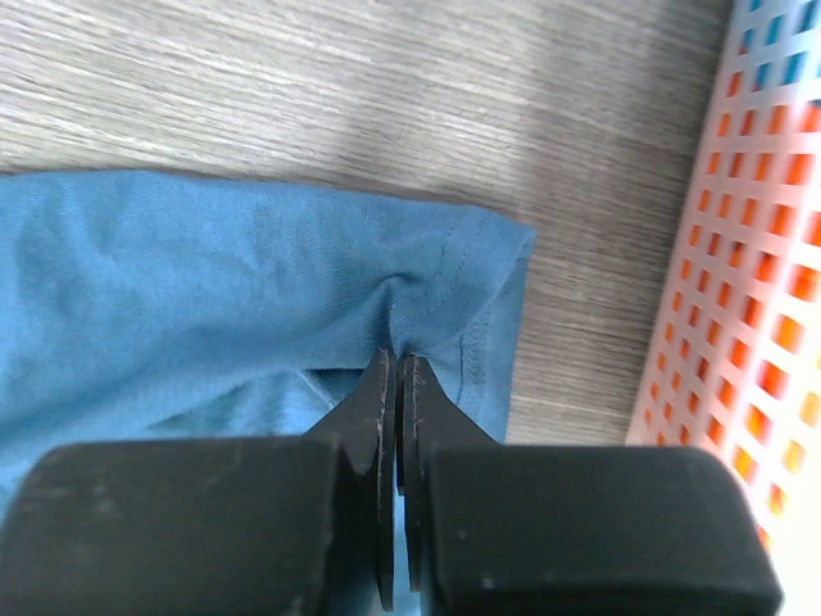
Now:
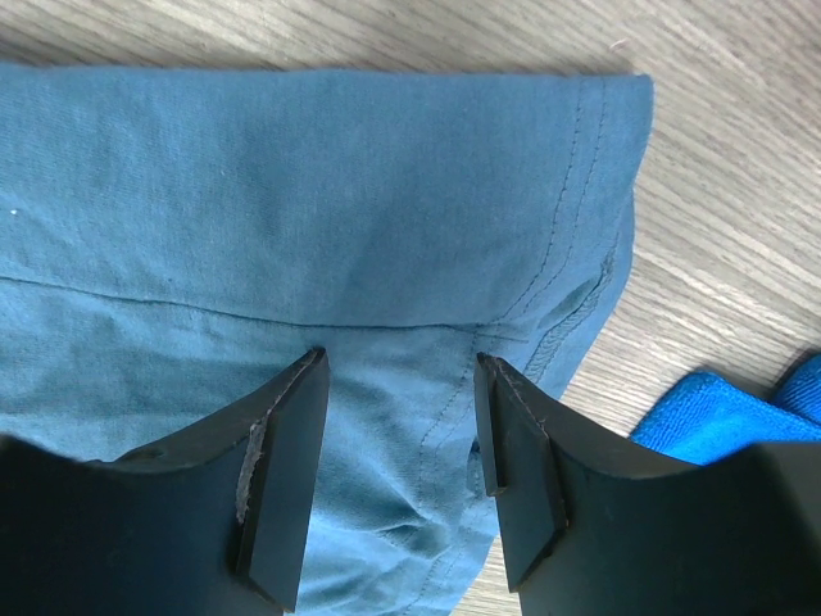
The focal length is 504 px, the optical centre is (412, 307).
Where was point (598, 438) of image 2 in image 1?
on the gripper
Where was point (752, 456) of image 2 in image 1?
on the gripper
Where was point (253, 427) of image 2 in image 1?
on the gripper
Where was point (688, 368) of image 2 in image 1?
out of view
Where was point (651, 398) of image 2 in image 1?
out of view
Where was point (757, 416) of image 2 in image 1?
out of view
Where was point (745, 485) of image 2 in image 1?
on the gripper
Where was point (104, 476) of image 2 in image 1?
on the gripper
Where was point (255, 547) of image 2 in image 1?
on the gripper
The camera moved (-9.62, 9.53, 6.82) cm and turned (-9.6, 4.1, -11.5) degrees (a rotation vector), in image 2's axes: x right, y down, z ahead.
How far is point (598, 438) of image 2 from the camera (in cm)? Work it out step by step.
Same point in image 1: it moves with the camera, so can't triangulate
Depth ≈ 8.5 cm
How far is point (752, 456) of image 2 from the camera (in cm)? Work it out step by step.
Same point in image 1: it moves with the camera, so can't triangulate
Depth ≈ 3.7 cm
